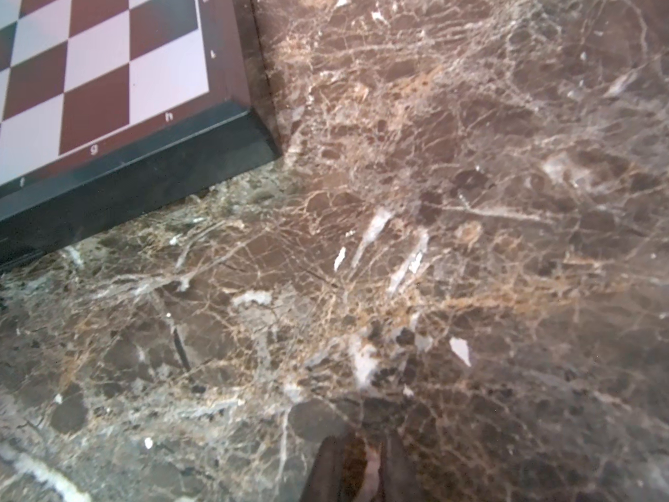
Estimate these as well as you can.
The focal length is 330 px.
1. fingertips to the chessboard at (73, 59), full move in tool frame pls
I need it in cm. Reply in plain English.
Getting the fingertips onto the chessboard at (73, 59) requires moving 12 cm to the left, 10 cm up and 10 cm forward.
